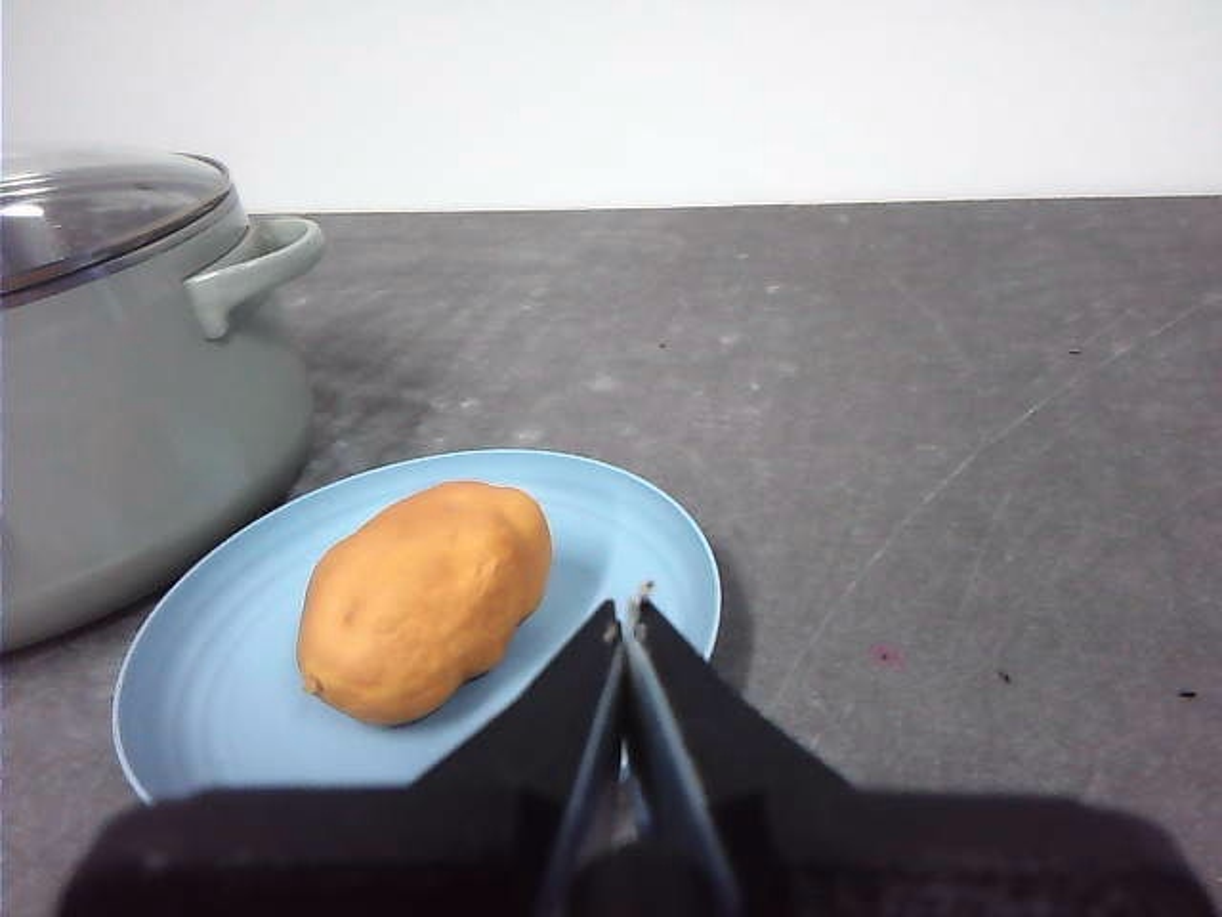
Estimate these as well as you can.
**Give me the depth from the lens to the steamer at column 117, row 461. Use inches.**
12.0in

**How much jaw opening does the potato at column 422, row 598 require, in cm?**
6.2cm

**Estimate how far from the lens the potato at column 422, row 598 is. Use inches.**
10.3in

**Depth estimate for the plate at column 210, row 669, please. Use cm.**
30.3cm

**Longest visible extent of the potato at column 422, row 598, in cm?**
9.4cm

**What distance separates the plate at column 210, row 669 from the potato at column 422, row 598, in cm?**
9.8cm

